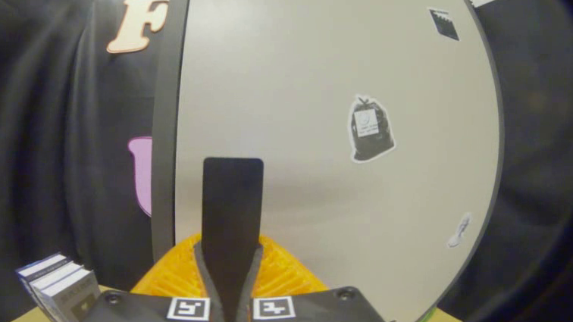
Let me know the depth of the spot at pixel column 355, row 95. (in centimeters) 15.6cm, roughly.
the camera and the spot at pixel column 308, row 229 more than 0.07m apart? Yes
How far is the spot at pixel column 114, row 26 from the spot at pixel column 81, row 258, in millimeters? My estimate is 934mm.
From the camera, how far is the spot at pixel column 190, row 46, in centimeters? I'd say 12.8cm.
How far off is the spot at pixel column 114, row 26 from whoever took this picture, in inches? Close to 22.8in.
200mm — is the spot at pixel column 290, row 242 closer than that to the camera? Yes
